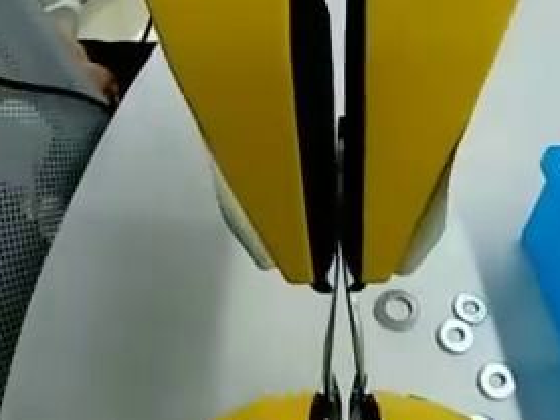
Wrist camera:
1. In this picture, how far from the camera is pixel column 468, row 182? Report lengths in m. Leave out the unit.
0.220
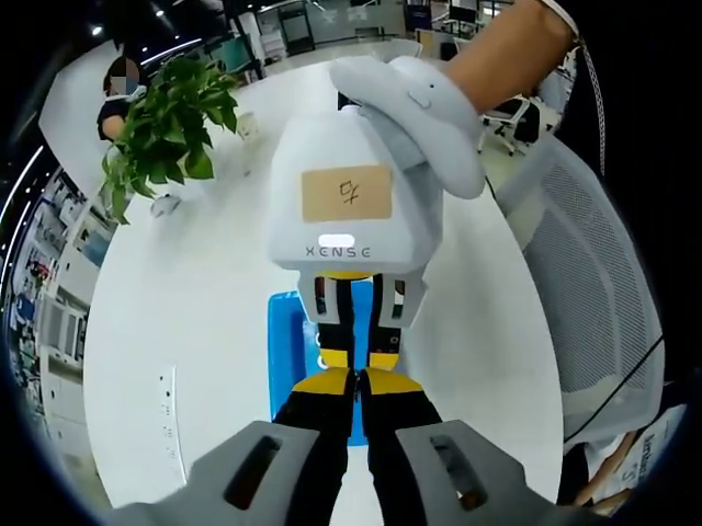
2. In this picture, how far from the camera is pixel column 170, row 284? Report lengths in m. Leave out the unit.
0.349
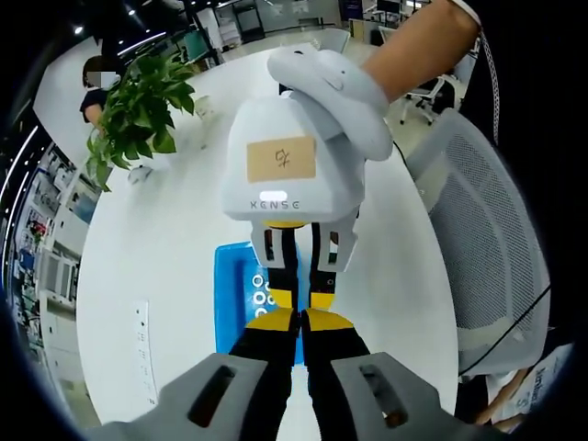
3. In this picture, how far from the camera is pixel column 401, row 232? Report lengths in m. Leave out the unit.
0.285
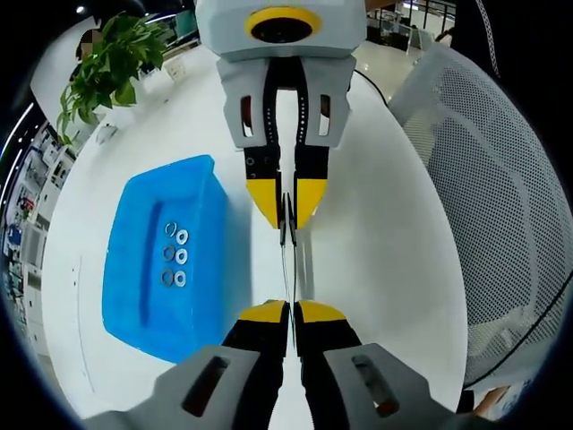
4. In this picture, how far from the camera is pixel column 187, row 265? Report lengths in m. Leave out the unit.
0.158
